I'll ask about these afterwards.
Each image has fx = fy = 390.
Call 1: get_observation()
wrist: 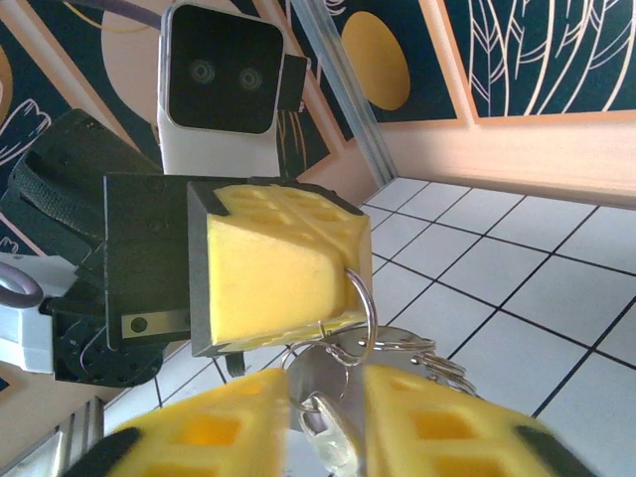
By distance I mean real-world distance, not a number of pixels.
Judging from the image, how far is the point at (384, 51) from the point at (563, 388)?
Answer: 57 cm.
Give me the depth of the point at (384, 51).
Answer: 66 cm.
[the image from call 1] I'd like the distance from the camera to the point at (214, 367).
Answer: 61 cm.
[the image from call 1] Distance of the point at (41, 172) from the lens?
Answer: 18 cm.
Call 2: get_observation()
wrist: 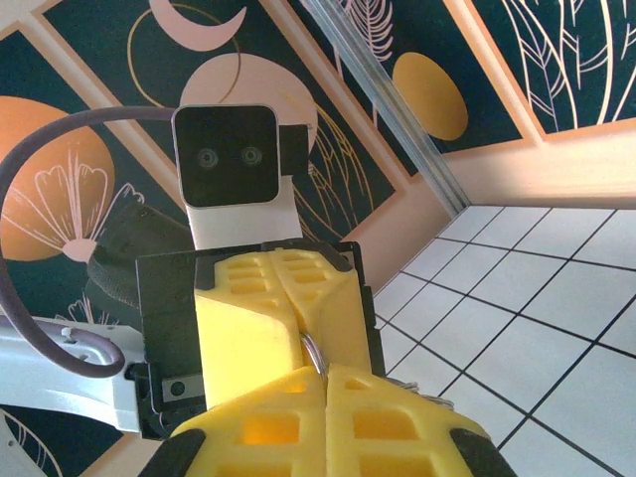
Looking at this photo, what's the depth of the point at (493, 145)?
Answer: 65 cm.
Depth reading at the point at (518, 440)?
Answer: 36 cm.
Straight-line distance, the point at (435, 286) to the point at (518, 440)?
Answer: 31 cm.
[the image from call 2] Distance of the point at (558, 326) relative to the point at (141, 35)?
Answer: 75 cm.
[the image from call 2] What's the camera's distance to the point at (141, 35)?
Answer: 66 cm.
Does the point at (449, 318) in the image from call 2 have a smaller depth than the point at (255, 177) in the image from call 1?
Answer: No.
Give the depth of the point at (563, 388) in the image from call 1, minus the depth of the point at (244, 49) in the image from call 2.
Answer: -37 cm.
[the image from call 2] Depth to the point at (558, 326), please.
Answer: 43 cm.
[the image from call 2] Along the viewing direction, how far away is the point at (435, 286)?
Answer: 65 cm.
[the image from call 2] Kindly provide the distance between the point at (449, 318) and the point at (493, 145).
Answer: 31 cm.
